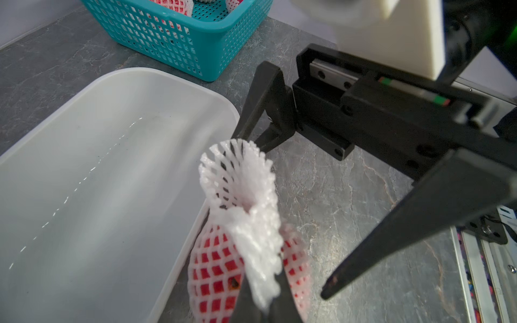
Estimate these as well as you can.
Say the move that gets the fingers lined up with the white tray at (92, 261). Answer in centimeters. Tell me briefly.
Just 16.0 cm left and 7.1 cm down.

Ignoring left-right and up-down, how far ahead of the fingers along the approach axis is the white tray at (92, 261), in centimeters? Tell me briefly.
Estimated 5.0 cm.

